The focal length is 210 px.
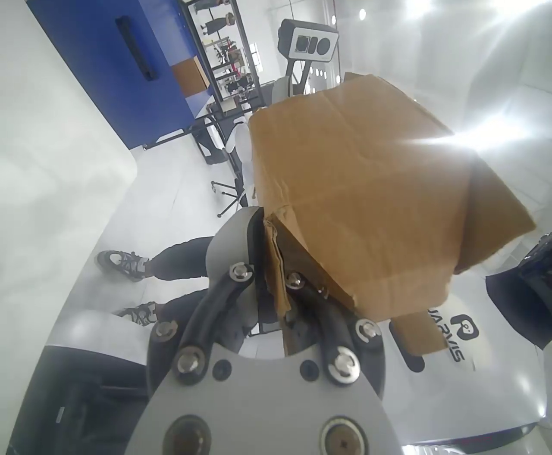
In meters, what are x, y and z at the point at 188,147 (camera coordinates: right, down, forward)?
(-1.063, -1.061, 2.707)

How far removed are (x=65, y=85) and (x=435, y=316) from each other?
0.729 metres

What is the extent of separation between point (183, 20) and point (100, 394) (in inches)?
57.98

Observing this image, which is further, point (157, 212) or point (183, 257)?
point (157, 212)

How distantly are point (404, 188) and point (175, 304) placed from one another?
1215mm

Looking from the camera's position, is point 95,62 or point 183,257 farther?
point 183,257

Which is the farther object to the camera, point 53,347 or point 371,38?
point 371,38

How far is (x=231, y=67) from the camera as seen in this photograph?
4.115 metres

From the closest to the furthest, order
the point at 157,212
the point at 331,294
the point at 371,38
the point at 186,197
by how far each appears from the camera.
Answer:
1. the point at 331,294
2. the point at 157,212
3. the point at 186,197
4. the point at 371,38

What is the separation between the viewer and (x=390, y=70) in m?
4.344

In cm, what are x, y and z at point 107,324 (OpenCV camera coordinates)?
(-52.5, 31.7, 64.2)

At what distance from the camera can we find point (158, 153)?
6.304 ft

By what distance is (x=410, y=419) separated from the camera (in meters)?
0.245

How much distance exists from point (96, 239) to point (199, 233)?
1988mm

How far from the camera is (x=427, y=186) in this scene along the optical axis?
0.263 feet

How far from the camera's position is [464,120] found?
3.550 meters

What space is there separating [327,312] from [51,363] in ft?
2.693

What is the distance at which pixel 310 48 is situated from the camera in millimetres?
235

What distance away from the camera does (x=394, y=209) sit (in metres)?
0.083

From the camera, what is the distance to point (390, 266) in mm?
83

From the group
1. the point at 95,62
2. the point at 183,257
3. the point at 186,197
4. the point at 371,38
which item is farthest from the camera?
the point at 371,38

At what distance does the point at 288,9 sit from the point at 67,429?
7648mm

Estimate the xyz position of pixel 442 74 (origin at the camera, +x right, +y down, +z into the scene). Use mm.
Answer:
(3154, -2764, 3423)
